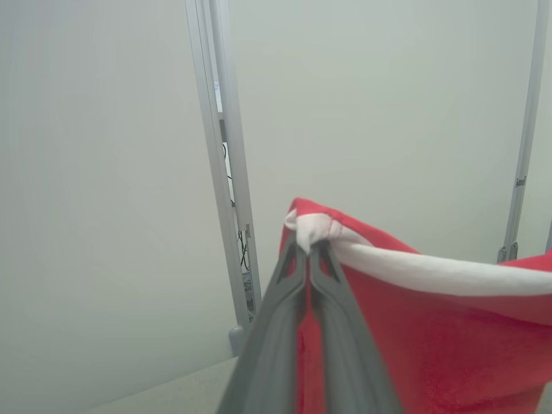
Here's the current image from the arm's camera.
the spot at pixel x=175, y=126 distance from the spot at pixel x=208, y=282 (millimeters) ... 348
Euclidean distance the spot at pixel x=176, y=37 to the spot at pixel x=338, y=22 (millimeters) ... 349
depth gap the spot at pixel x=208, y=282 vs the spot at pixel x=176, y=37 (millimeters) ... 118
